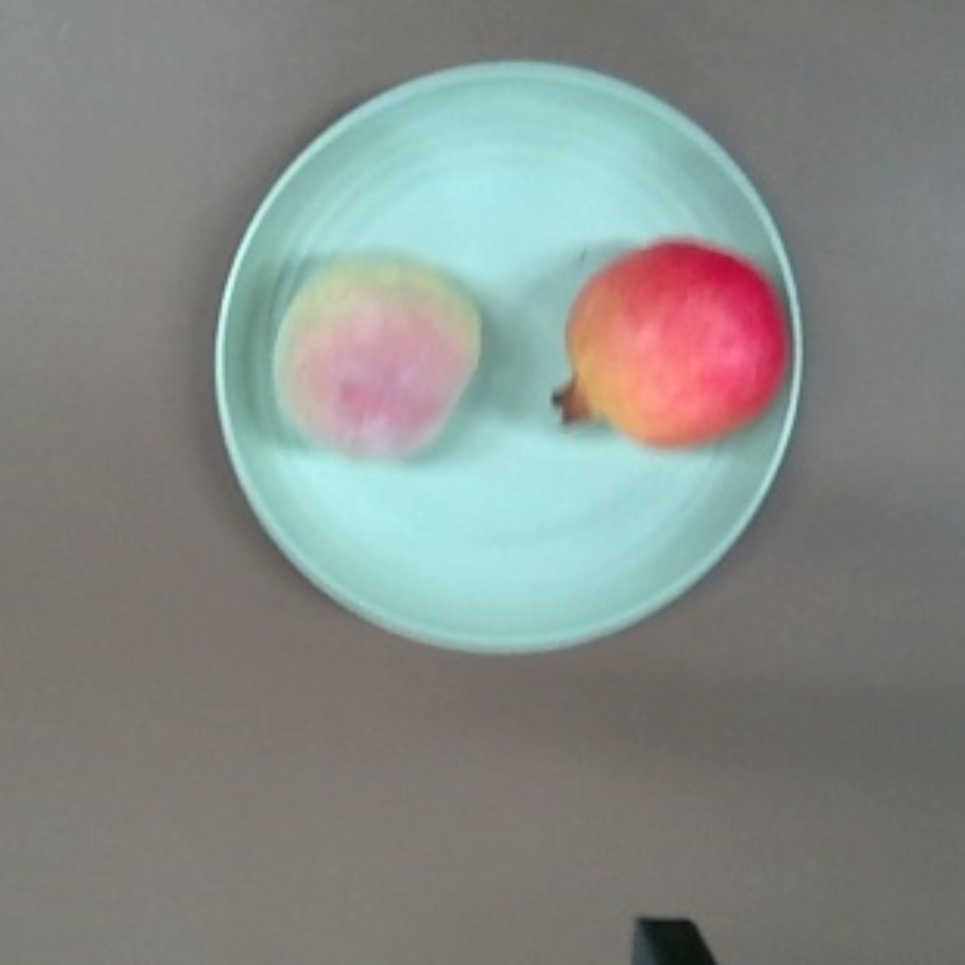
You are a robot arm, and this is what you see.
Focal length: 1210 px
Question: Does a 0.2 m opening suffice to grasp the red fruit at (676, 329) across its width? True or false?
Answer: true

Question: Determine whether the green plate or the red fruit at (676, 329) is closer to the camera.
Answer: red fruit

